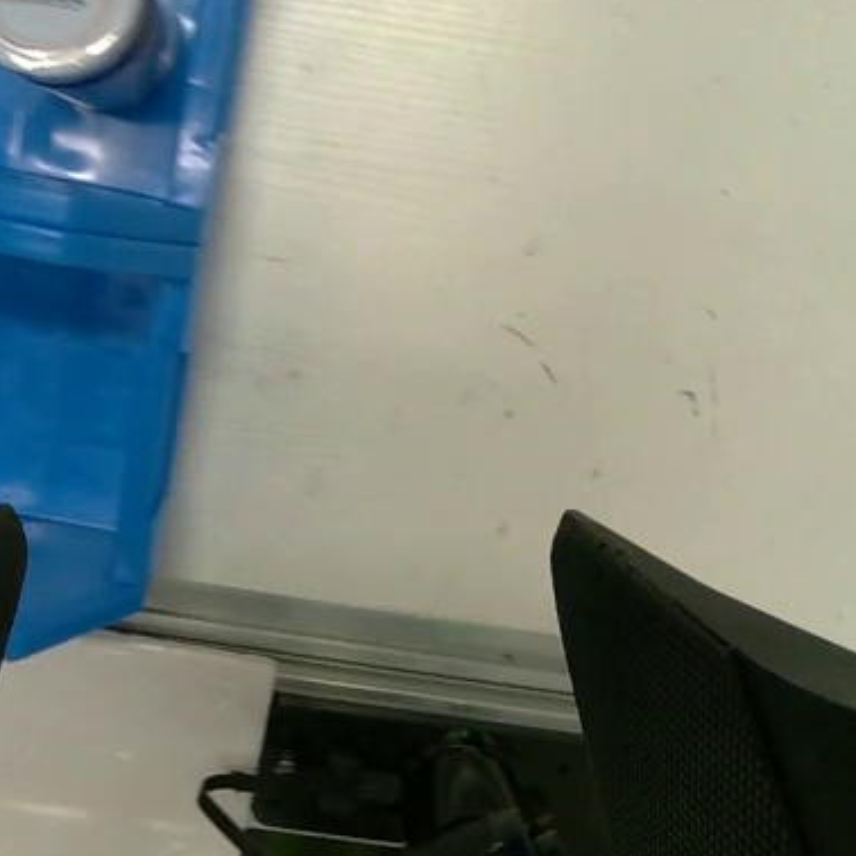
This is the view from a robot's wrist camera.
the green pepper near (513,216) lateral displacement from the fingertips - No green pepper in this image.
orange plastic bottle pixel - Not found.
